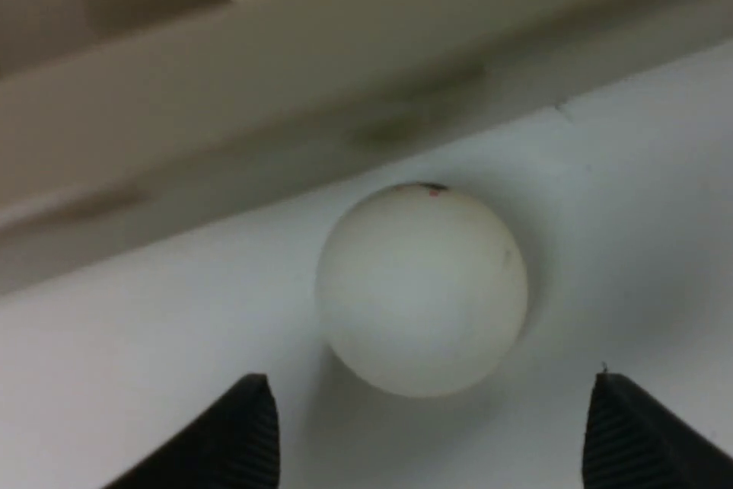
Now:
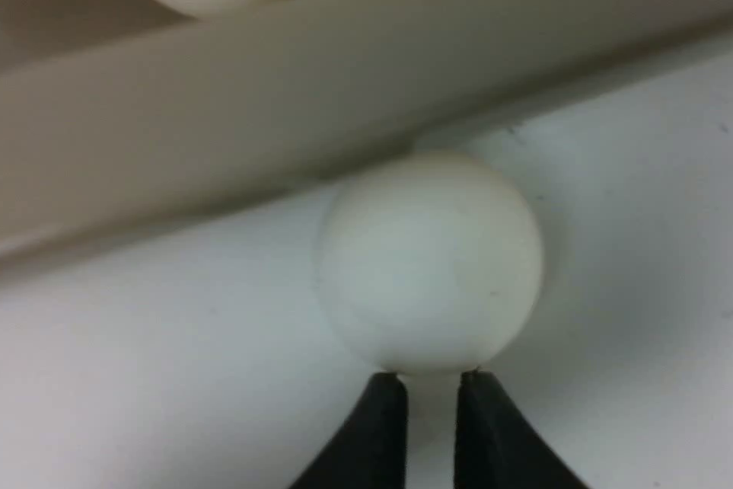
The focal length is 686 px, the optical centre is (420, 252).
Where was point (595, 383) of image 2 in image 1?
[644, 337]
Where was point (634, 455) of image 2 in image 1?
[683, 402]
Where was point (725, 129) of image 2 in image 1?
out of view
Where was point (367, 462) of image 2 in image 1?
on the gripper
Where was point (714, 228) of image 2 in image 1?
out of view
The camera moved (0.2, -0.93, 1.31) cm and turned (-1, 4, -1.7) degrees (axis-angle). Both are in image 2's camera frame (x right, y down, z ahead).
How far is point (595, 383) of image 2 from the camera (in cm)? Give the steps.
Match in image 1: (644, 337)
Lens distortion: small
Corrected for the turn = (644, 337) rotated by (1, -4, 1.7) degrees = (589, 329)
Parallax in y = 329 - 383 = -54 px
Pixels from centre = 329 - 252 = 77 px
Depth = (focal length * move down - pixels from centre * move ahead) / parallax = (686 * (-0.93) - 77 * 1.31) / (-54) = (-637.98 - 100.87) / (-54) = -738.85 / (-54) = 13.7 cm
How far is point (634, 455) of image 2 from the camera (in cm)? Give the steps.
Match in image 1: (683, 402)
Lens distortion: small
Corrected for the turn = (683, 402) rotated by (1, -4, 1.7) degrees = (624, 393)
Parallax in y = 393 - 455 = -62 px
Pixels from centre = 393 - 252 = 141 px
Depth = (focal length * move down - pixels from centre * move ahead) / parallax = (686 * (-0.93) - 141 * 1.31) / (-62) = (-637.98 - 184.71) / (-62) = -822.69 / (-62) = 13.3 cm
